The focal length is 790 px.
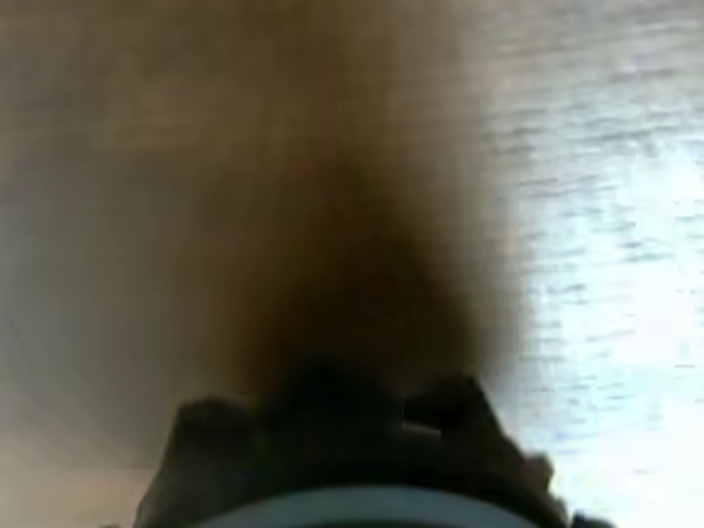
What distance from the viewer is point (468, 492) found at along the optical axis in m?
0.074

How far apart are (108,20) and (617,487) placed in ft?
0.308

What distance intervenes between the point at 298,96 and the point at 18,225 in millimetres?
34

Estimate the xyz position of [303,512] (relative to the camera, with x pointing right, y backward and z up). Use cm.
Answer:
(-0.4, -6.9, -2.2)

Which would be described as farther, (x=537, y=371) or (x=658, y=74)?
(x=537, y=371)

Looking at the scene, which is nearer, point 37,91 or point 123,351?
point 37,91

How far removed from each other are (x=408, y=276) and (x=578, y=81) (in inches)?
1.11

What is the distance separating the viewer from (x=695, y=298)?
0.314 ft

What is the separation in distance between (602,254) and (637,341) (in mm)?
15

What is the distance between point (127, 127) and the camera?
7.9cm

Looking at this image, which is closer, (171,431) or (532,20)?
(532,20)

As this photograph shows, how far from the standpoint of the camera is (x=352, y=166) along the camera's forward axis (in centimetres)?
8.3

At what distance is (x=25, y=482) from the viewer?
11.0 centimetres

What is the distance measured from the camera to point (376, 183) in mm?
84

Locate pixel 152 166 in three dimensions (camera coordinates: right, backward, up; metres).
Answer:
(-0.021, -0.081, 0.010)

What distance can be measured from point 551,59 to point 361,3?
1.9cm

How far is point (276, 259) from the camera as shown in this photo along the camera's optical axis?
0.293 ft

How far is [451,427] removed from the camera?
9.2 cm

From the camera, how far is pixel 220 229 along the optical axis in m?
0.086

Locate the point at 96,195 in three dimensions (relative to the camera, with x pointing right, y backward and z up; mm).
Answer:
(-27, -83, 7)
